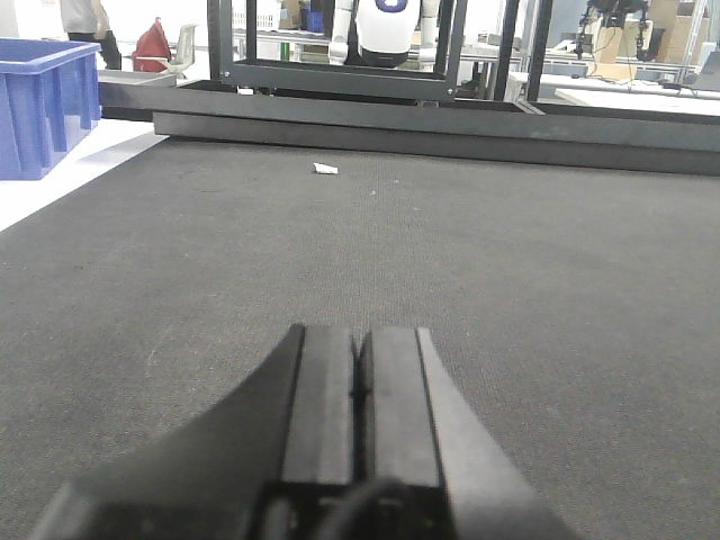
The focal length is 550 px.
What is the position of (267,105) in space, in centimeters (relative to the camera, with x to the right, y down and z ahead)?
(-13.2, -23.2, 92.2)

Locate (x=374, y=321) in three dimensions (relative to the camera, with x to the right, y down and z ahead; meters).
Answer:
(0.021, 0.057, 0.419)

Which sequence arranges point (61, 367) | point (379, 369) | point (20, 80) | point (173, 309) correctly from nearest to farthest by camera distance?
point (379, 369)
point (61, 367)
point (173, 309)
point (20, 80)

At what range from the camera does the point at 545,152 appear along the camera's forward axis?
918mm

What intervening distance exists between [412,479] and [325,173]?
0.73 m

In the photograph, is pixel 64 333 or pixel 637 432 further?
pixel 64 333

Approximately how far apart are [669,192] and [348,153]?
482 mm

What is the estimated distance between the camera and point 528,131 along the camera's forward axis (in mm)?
903

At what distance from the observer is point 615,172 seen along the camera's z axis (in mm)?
902

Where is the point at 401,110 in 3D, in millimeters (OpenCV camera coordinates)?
(88, -220, 908)

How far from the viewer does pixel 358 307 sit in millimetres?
436

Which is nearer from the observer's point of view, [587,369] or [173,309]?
[587,369]

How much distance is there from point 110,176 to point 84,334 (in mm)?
407

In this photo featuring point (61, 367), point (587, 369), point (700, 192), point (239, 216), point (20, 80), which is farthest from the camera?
point (700, 192)

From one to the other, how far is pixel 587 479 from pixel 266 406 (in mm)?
259

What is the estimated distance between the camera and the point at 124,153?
3.235 feet

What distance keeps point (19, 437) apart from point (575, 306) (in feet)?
1.31

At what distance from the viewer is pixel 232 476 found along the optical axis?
6.7cm

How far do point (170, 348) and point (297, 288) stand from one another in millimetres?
124

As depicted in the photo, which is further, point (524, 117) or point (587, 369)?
point (524, 117)

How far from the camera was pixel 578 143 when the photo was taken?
0.91 meters

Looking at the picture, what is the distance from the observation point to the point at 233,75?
5.132ft

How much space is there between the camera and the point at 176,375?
0.34 m
